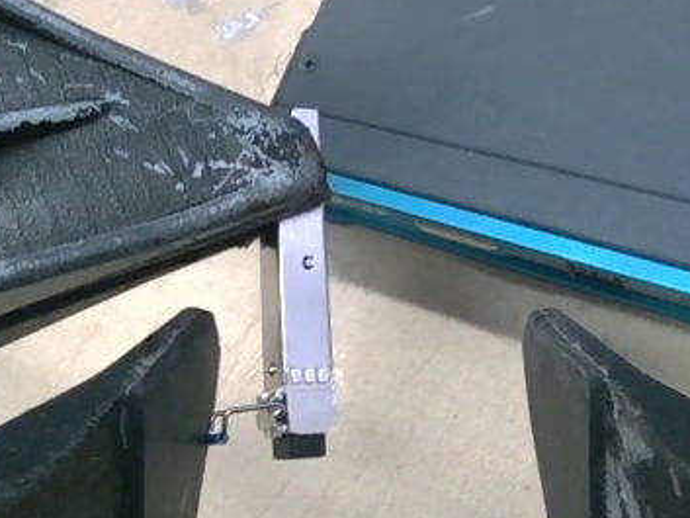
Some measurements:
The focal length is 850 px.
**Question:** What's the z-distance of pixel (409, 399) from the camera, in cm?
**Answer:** 25.0 cm

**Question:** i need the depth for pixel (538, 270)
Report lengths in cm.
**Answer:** 24.0 cm

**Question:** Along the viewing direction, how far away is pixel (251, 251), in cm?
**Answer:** 29.0 cm

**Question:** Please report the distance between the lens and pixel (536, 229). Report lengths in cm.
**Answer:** 20.4 cm

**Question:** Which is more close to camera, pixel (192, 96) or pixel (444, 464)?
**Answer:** Pixel (192, 96)

